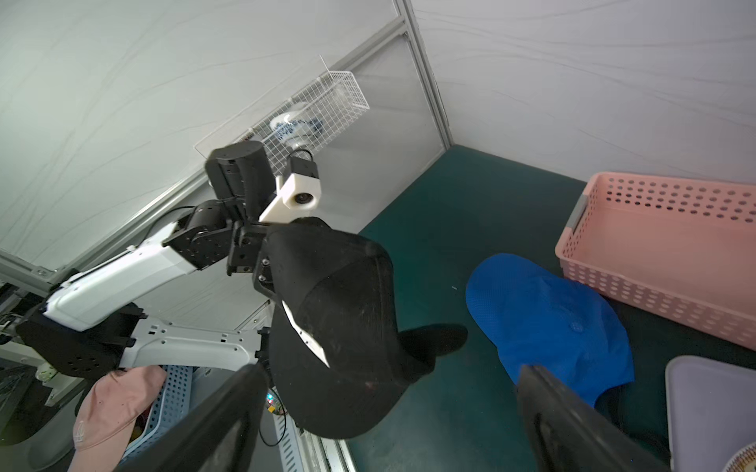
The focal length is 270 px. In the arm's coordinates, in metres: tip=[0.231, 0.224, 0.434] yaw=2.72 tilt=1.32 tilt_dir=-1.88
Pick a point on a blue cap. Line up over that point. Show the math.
Blue cap: at (548, 327)
Where the gripper would land: below the image
Error right in the image ≈ 0.113 m
Error up in the image ≈ 0.169 m
Image right, in the arm's axes = (cos(yaw), sin(yaw)) = (cos(2.72), sin(2.72)) = (-0.912, 0.409)
Image up, in the arm's axes = (-sin(yaw), cos(yaw)) = (-0.409, -0.912)
Move = error right * image right + error up * image up = 0.113 * (-0.912, 0.409) + 0.169 * (-0.409, -0.912) = (-0.172, -0.108) m
New position = tip + move = (0.231, 0.224) + (-0.172, -0.108) = (0.059, 0.116) m
Distance to move = sqrt((-0.172)^2 + (-0.108)^2) = 0.203 m
Lined up before moving (within 0.02 m)? 0.203 >= 0.02, so no
